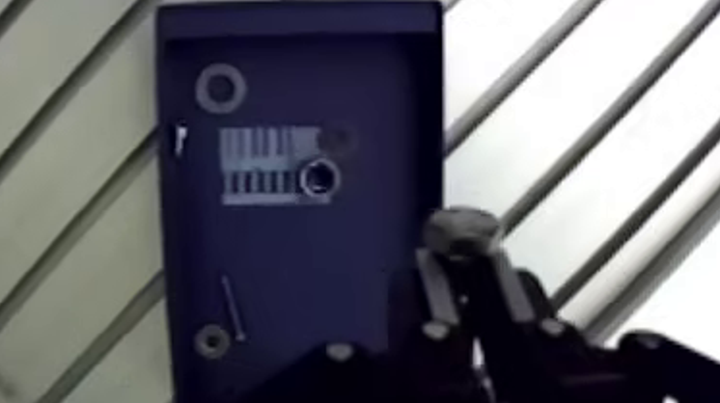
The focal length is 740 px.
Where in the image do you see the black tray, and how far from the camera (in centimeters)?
(377, 91), 34.4 centimeters

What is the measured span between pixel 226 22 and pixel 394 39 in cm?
7.8

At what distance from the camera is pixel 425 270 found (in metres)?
0.167

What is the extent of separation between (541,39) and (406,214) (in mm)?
110

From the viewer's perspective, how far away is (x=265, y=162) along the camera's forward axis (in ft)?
1.132

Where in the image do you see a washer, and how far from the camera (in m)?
[222, 87], 0.338 m

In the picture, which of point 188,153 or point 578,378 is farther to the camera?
point 188,153

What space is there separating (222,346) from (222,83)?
12.7 centimetres

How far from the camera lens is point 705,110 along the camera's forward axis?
1.184ft

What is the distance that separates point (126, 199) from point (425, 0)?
17.0cm

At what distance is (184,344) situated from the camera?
0.355 metres

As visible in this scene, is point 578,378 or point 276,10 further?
point 276,10

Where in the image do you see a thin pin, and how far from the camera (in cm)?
[232, 305], 35.3 cm

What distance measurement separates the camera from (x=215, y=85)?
337 millimetres

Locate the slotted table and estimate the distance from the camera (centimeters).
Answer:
(636, 166), 36.3 centimeters

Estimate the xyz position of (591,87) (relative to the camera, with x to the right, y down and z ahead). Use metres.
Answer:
(0.116, -0.057, 0.355)

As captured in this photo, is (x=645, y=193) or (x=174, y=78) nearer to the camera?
(x=174, y=78)

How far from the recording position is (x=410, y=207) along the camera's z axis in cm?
35.4

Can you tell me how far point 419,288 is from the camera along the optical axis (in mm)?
162

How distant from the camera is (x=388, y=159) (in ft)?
1.146

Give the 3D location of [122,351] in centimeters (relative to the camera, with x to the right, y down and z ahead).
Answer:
(-12.1, 7.7, 36.1)
